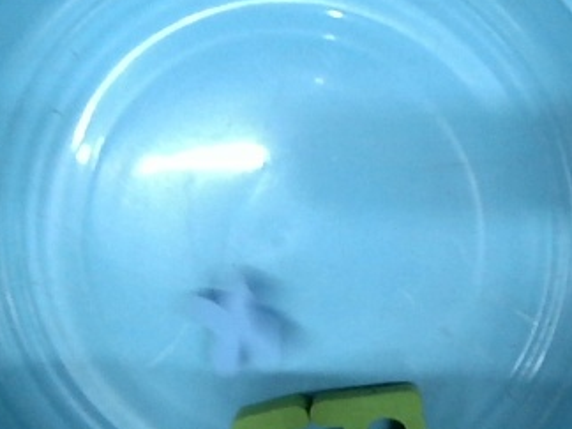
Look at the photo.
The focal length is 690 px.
**Question:** How far back from the lens is the blue plate at (29, 73) (centimeters)? No need to be exact.
**Answer:** Approximately 19 centimeters

**Question:** From this vantage point, how far off is the spot at (362, 428) (centimeters)? No need to be exact.
**Answer:** Approximately 19 centimeters

**Question:** Find the distance between the pale blue letter at (240, 322) and the blue plate at (29, 73). Answer in centimeters. No need to be exact.
**Answer:** Approximately 9 centimeters

**Question:** Please estimate how far the spot at (131, 69) lies from the spot at (375, 101). Answer in centimeters. No need to be exact.
**Answer:** Approximately 7 centimeters

**Question:** Tell me if the pale blue letter at (240, 322) is beyond 8.2 centimeters from the camera. (yes/no)
**Answer:** Yes

